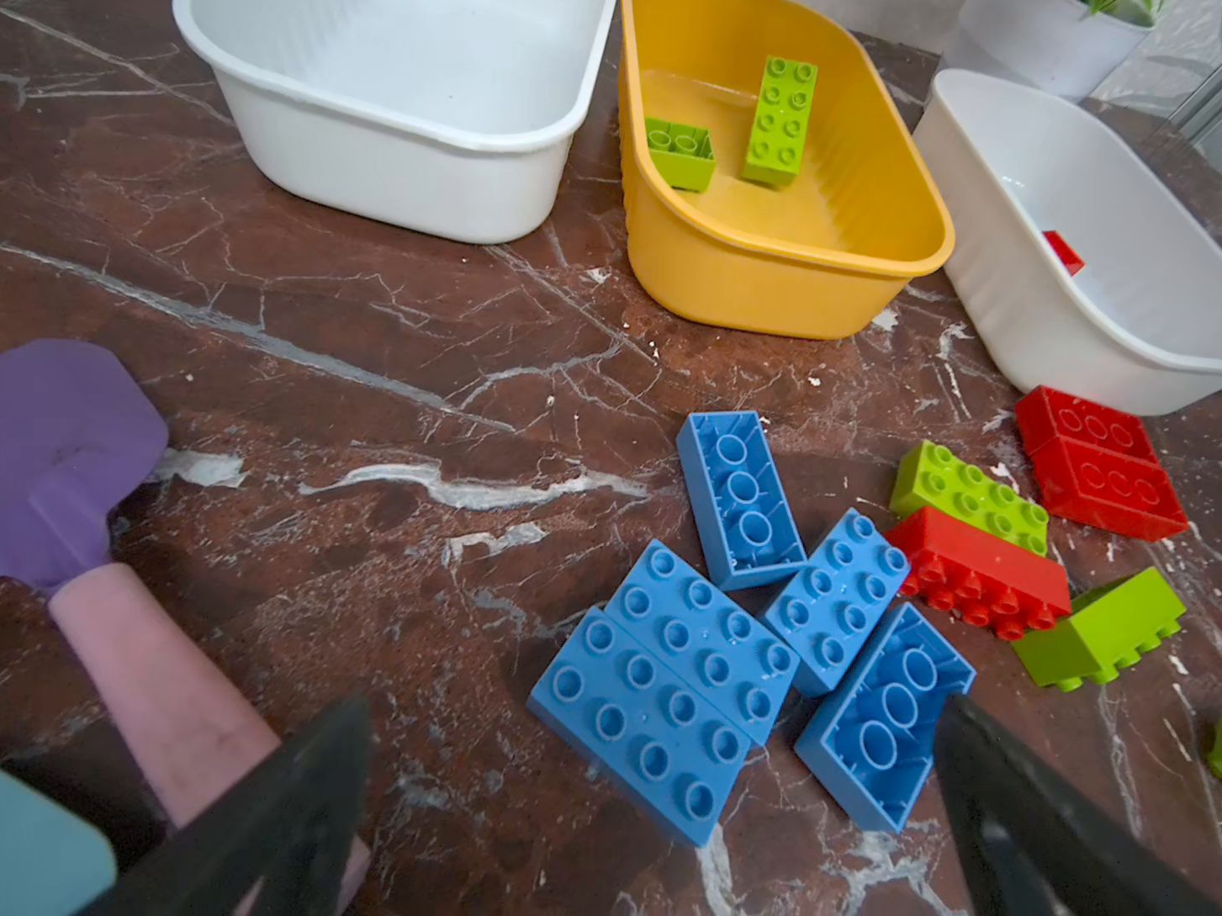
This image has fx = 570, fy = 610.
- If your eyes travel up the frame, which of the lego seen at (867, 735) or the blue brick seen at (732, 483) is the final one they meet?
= the blue brick
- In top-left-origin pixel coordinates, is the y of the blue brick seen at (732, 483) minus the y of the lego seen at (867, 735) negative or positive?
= negative
